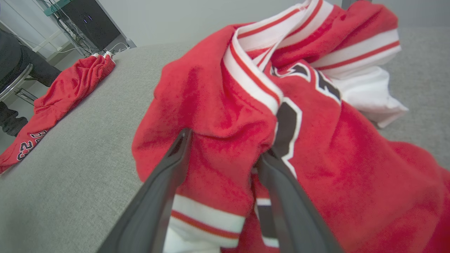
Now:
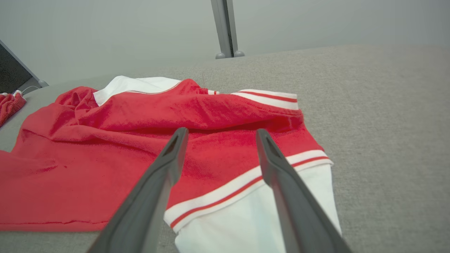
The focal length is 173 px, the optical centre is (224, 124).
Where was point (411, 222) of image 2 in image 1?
out of view
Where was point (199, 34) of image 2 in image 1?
out of view
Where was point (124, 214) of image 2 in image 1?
on the gripper
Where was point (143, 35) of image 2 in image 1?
out of view
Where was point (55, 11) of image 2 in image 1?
out of view
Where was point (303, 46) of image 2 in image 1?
out of view
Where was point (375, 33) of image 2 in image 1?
out of view
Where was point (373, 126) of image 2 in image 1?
out of view
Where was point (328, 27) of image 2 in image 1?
out of view
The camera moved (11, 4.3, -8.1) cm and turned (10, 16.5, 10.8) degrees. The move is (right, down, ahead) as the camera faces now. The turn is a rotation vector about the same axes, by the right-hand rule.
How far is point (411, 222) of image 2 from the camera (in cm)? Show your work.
Same point in image 1: out of view, so can't triangulate
Estimated depth: about 12.1 cm
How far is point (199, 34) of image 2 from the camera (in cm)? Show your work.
Same point in image 1: out of view, so can't triangulate
Estimated depth: about 60.0 cm
